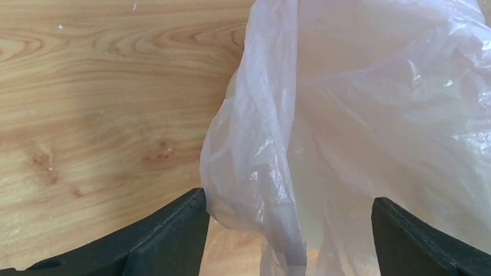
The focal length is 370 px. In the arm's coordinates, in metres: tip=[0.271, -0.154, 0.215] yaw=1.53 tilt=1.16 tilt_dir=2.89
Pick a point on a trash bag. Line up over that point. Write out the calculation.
Trash bag: pixel (423, 43)
Going straight down, the gripper lands at: (188, 223)
Offset right in the picture ≈ 0.033 m
Offset up in the picture ≈ 0.056 m
Picture right, in the arm's axes = (cos(yaw), sin(yaw)) = (cos(1.53), sin(1.53)) = (0.041, 0.999)
Picture up, in the arm's axes = (-sin(yaw), cos(yaw)) = (-0.999, 0.041)
Move = offset right · picture right + offset up · picture up = 0.033 · (0.041, 0.999) + 0.056 · (-0.999, 0.041) = (-0.055, 0.035) m
New position = tip + move = (0.271, -0.154) + (-0.055, 0.035) = (0.216, -0.119) m
Length of the move = √((-0.055)² + 0.035²) = 0.065 m
Lined up to begin with (within 0.02 m)? 0.065 ≥ 0.02, so no
